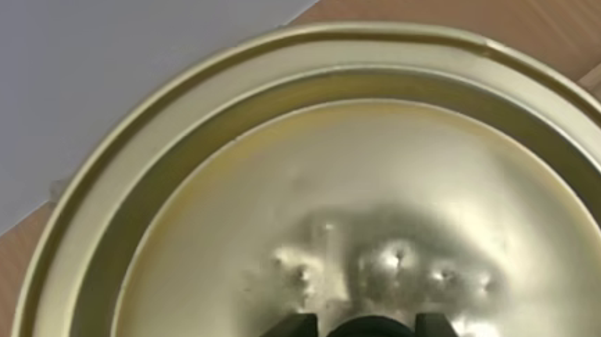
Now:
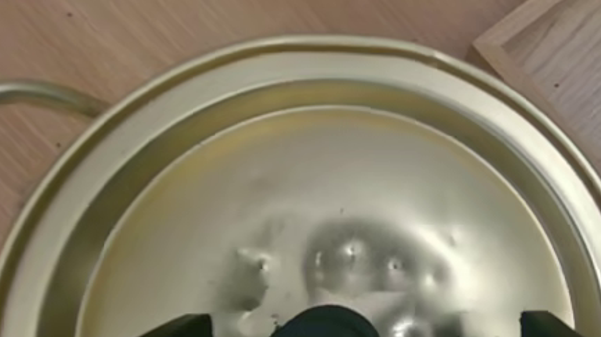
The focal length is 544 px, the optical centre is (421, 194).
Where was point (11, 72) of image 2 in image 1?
hidden
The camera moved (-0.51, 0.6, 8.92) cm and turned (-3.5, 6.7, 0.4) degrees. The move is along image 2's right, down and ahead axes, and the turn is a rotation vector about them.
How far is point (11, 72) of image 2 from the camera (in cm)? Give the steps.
Match in image 1: hidden, so can't triangulate
Depth ≈ 21.8 cm
